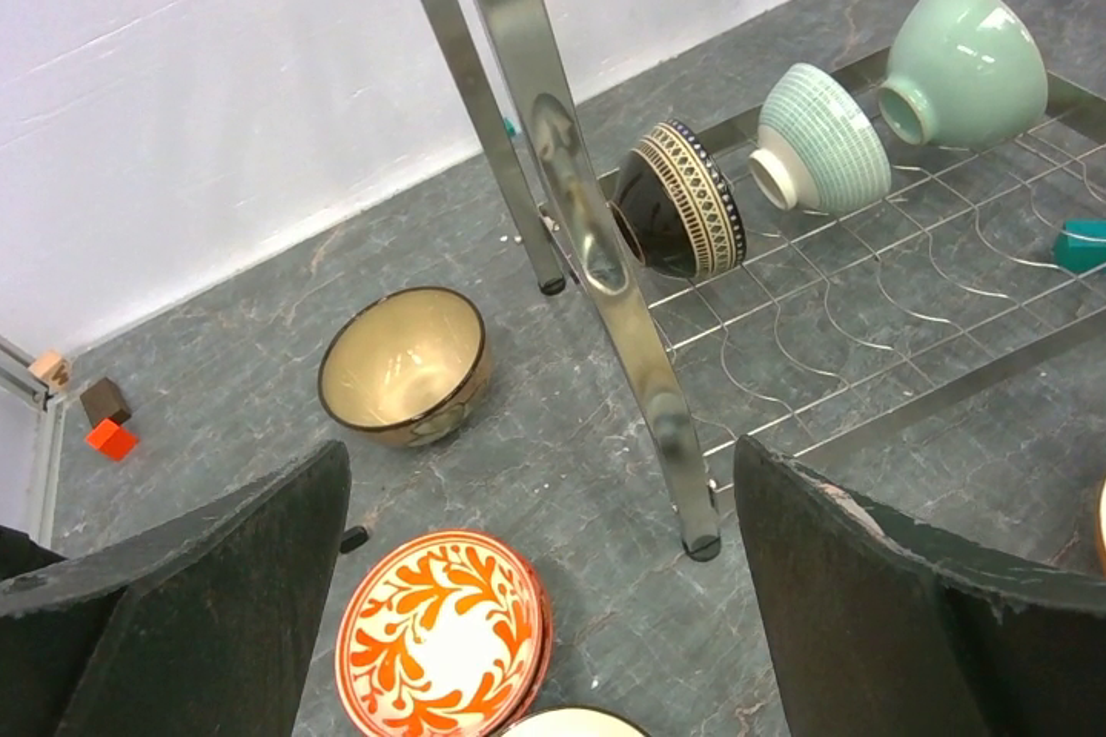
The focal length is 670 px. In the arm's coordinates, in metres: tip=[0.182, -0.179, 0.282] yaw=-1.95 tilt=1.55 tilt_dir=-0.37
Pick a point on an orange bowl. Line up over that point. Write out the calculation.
Orange bowl: at (444, 630)
Spot straight below the gripper: (673, 709)
Gap right in the picture ≈ -0.127 m
Gap up in the picture ≈ 0.045 m
Picture right, in the arm's axes = (cos(yaw), sin(yaw)) = (cos(-1.95), sin(-1.95)) = (-0.370, -0.929)
Picture up, in the arm's axes = (-sin(yaw), cos(yaw)) = (0.929, -0.370)
Move = gap right × picture right + gap up × picture up = -0.127 × (-0.370, -0.929) + 0.045 × (0.929, -0.370) = (0.089, 0.101) m
Goal = tip + move = (0.182, -0.179) + (0.089, 0.101) = (0.271, -0.078) m
Distance to move = √(0.089² + 0.101²) = 0.135 m
Lined up to begin with (within 0.02 m)? 0.135 ≥ 0.02, so no
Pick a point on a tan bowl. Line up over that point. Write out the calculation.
Tan bowl: at (404, 376)
Spot straight below the gripper: (673, 709)
Gap right in the picture ≈ -0.180 m
Gap up in the picture ≈ 0.246 m
Picture right, in the arm's axes = (cos(yaw), sin(yaw)) = (cos(-1.95), sin(-1.95)) = (-0.370, -0.929)
Picture up, in the arm's axes = (-sin(yaw), cos(yaw)) = (0.929, -0.370)
Move = gap right × picture right + gap up × picture up = -0.180 × (-0.370, -0.929) + 0.246 × (0.929, -0.370) = (0.295, 0.076) m
Goal = tip + move = (0.182, -0.179) + (0.295, 0.076) = (0.477, -0.103) m
Distance to move = √(0.295² + 0.076²) = 0.305 m
Lined up to begin with (within 0.02 m)? 0.305 ≥ 0.02, so no
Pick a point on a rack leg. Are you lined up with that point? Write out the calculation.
Rack leg: at (535, 83)
Spot straight below the gripper: (673, 709)
Gap right in the picture ≈ 0.002 m
Gap up in the picture ≈ 0.136 m
Picture right, in the arm's axes = (cos(yaw), sin(yaw)) = (cos(-1.95), sin(-1.95)) = (-0.370, -0.929)
Picture up, in the arm's axes = (-sin(yaw), cos(yaw)) = (0.929, -0.370)
Move = gap right × picture right + gap up × picture up = 0.002 × (-0.370, -0.929) + 0.136 × (0.929, -0.370) = (0.126, -0.052) m
Goal = tip + move = (0.182, -0.179) + (0.126, -0.052) = (0.308, -0.231) m
Distance to move = √(0.126² + (-0.052)²) = 0.136 m
Lined up (within 0.02 m)? 0.136 ≥ 0.02, so no
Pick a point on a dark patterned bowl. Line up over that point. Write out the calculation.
Dark patterned bowl: at (670, 203)
Spot straight below the gripper: (673, 709)
Gap right in the picture ≈ 0.043 m
Gap up in the picture ≈ 0.262 m
Picture right, in the arm's axes = (cos(yaw), sin(yaw)) = (cos(-1.95), sin(-1.95)) = (-0.370, -0.929)
Picture up, in the arm's axes = (-sin(yaw), cos(yaw)) = (0.929, -0.370)
Move = gap right × picture right + gap up × picture up = 0.043 × (-0.370, -0.929) + 0.262 × (0.929, -0.370) = (0.227, -0.137) m
Goal = tip + move = (0.182, -0.179) + (0.227, -0.137) = (0.409, -0.316) m
Distance to move = √(0.227² + (-0.137)²) = 0.265 m
Lined up to begin with (within 0.02 m)? 0.265 ≥ 0.02, so no
